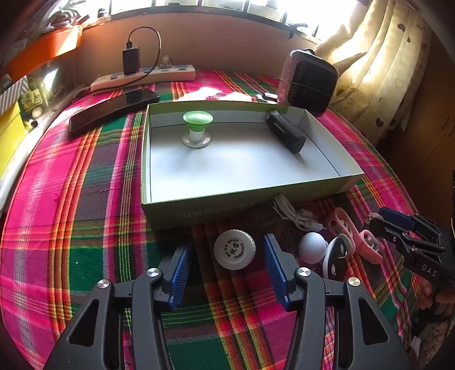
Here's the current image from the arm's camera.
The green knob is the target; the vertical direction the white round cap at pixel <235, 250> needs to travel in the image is up.
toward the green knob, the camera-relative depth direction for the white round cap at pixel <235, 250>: farther
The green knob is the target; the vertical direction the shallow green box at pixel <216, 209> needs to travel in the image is up.
